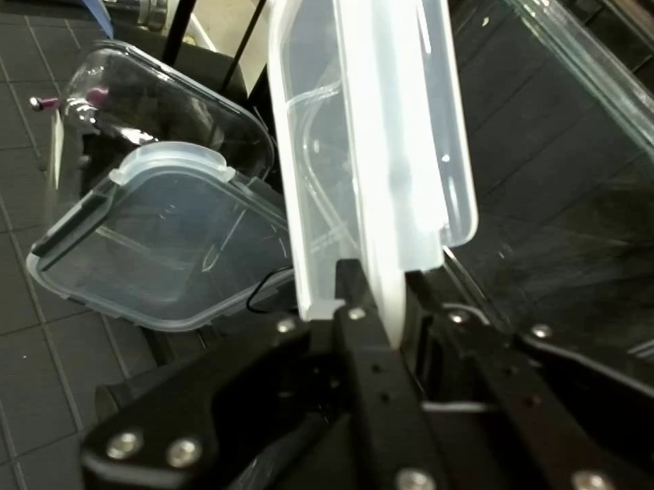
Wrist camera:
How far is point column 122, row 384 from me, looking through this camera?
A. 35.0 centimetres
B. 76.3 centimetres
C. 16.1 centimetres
A
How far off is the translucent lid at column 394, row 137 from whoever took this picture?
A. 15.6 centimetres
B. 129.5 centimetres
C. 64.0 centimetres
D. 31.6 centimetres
A
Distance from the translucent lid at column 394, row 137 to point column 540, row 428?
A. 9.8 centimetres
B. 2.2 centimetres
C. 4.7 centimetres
A
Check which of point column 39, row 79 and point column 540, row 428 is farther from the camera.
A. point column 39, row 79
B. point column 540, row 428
A
